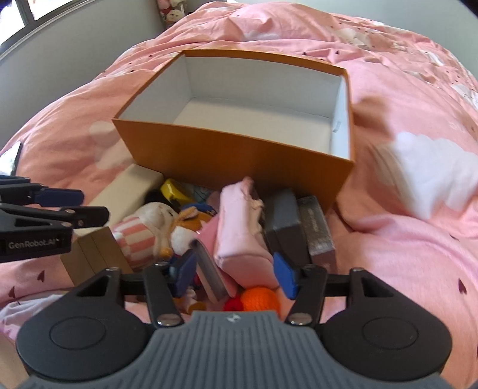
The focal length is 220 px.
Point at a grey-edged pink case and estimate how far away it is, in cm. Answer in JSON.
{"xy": [209, 269], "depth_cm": 20.2}
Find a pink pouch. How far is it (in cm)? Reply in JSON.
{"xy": [239, 230], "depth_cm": 19.3}
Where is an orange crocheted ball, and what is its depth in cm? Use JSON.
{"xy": [259, 299], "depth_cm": 19.5}
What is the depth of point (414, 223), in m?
0.181
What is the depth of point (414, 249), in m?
0.160
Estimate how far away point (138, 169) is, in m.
0.324
